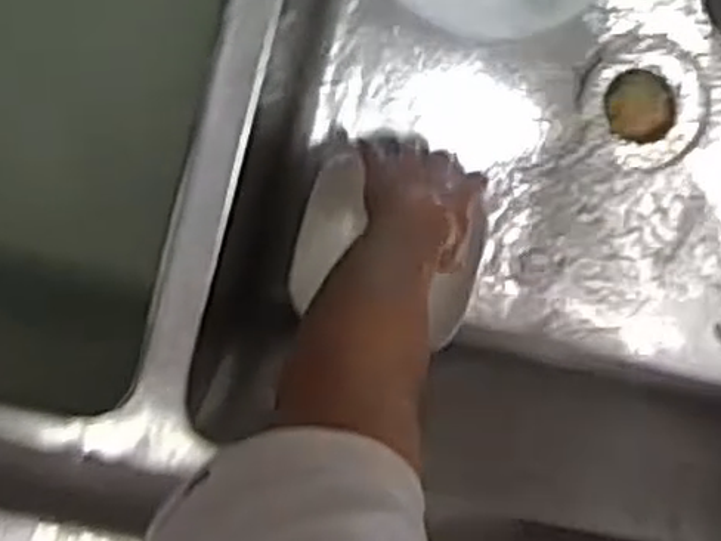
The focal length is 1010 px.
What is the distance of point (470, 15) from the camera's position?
812 mm

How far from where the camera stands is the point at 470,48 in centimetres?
84.6

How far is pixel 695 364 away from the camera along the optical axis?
0.909m

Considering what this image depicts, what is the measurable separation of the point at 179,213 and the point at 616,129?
0.488 m

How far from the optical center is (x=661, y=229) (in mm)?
888

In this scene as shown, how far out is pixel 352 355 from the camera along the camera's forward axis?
0.464 meters

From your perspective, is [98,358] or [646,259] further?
[646,259]

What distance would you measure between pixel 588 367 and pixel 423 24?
0.342 m

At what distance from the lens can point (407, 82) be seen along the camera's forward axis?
0.861m

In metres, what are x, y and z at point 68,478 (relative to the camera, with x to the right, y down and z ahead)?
(-0.164, 0.117, 0.603)

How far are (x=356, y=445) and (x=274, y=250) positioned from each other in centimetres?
48.8

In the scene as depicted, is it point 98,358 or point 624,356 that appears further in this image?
point 624,356

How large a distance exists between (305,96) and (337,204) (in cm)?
10.7

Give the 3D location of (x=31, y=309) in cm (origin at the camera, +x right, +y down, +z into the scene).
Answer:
(-21.9, 2.5, 70.5)

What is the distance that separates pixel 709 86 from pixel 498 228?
0.231 meters

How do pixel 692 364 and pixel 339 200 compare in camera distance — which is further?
pixel 692 364

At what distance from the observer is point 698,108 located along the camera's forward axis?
2.861ft

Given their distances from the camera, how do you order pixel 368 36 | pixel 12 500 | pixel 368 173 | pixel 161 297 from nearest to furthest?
pixel 161 297 < pixel 12 500 < pixel 368 173 < pixel 368 36

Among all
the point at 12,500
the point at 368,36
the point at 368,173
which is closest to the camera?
the point at 12,500

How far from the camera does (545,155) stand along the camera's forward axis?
881mm

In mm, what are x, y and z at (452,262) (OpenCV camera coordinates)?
(69, -6, 735)

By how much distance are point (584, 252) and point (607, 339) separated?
0.082 m

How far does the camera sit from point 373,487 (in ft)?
1.153
